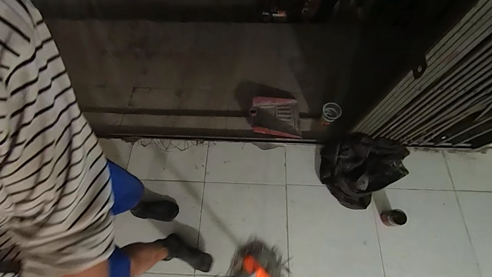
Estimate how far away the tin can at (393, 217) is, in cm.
105.4
